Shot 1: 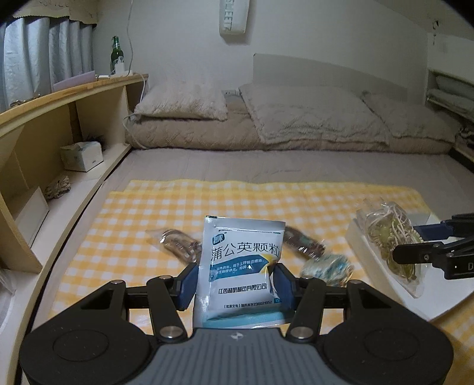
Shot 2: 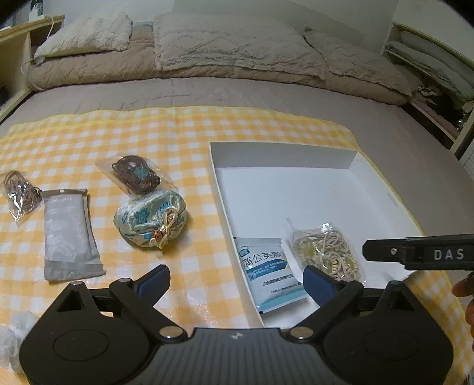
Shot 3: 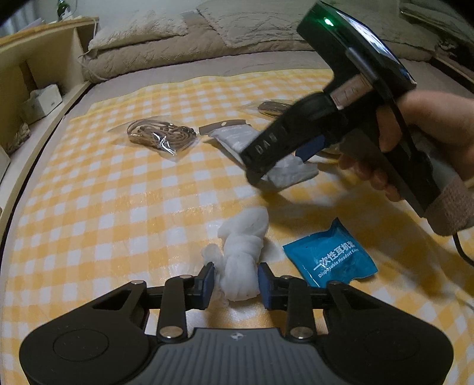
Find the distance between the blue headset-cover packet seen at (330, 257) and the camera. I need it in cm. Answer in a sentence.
From the viewpoint of this photo, the blue headset-cover packet seen at (330, 257) is 16.8 cm away.
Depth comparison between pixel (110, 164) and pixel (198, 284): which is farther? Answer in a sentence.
Of pixel (110, 164) and pixel (198, 284), the one sitting further away is pixel (110, 164).
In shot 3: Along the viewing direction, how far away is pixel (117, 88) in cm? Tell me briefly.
Pixel (117, 88) lies at roughly 51.7 cm from the camera.
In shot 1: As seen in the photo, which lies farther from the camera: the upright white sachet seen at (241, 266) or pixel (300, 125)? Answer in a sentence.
Of the upright white sachet seen at (241, 266) and pixel (300, 125), the camera is farther from pixel (300, 125).
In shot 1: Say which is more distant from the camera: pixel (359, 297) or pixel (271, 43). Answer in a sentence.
In terms of distance to the camera, between pixel (359, 297) and pixel (271, 43) the larger belongs to pixel (271, 43).
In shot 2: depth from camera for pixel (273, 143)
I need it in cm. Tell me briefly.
Pixel (273, 143) lies at roughly 35.0 cm from the camera.
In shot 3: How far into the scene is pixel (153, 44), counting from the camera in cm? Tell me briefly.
Pixel (153, 44) appears at a camera distance of 57.7 cm.
